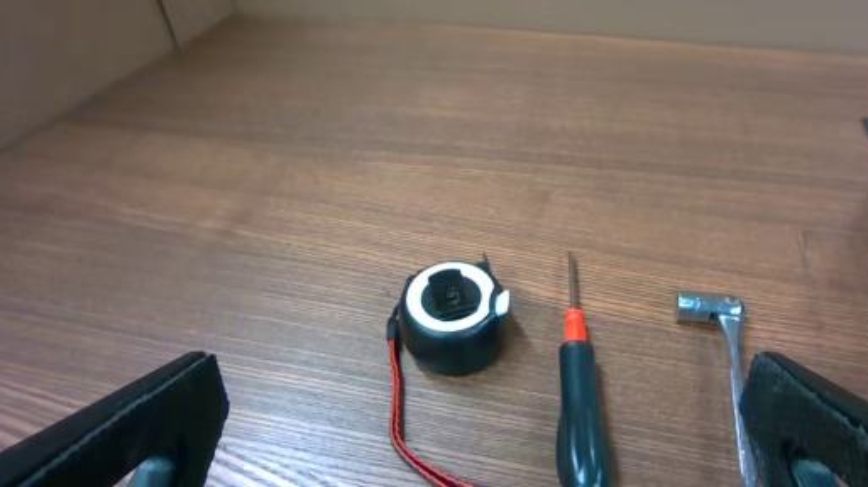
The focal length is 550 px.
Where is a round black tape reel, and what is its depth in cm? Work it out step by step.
Location: (455, 300)
Edges: (453, 261), (453, 374)
Apparent span = 374 - 261 = 113 px
Physical span ~ 5.5 cm
Depth = focal length * physical span / apparent span = 550 * 5.5 / 113 = 26.8 cm
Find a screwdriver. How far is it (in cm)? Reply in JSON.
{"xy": [582, 455], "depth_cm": 22.2}
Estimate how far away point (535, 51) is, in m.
0.575
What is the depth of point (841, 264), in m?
0.324
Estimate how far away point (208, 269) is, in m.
0.343
